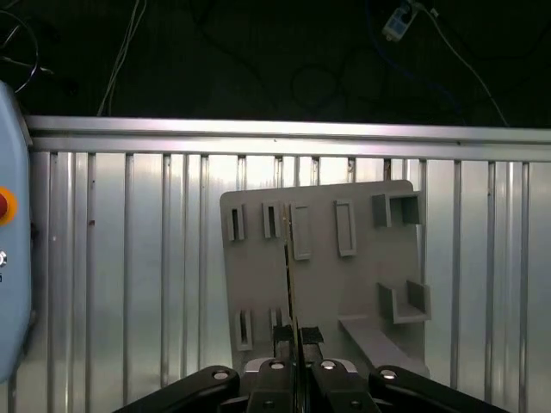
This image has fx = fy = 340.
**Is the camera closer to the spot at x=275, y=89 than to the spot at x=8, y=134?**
No.

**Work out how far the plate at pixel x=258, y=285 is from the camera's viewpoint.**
35.9 cm.

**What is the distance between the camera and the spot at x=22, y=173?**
32.0 cm.

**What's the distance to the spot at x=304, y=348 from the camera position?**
13.4 cm.

